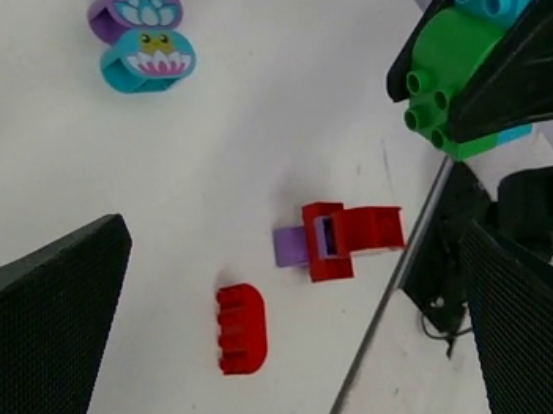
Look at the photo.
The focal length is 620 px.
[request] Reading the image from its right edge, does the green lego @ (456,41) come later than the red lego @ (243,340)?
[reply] no
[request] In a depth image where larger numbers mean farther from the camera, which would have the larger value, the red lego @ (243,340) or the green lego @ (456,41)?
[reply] the red lego
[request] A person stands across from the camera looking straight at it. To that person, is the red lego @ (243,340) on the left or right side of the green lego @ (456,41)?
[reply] right
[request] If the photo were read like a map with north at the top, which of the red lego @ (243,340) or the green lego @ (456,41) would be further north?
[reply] the green lego
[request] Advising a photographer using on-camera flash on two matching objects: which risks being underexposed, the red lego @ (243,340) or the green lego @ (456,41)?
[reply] the red lego
